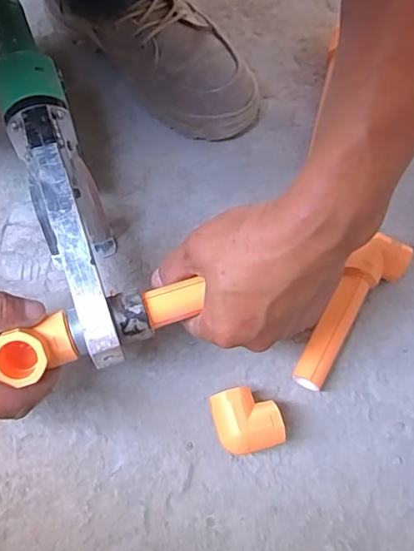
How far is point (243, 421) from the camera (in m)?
0.378
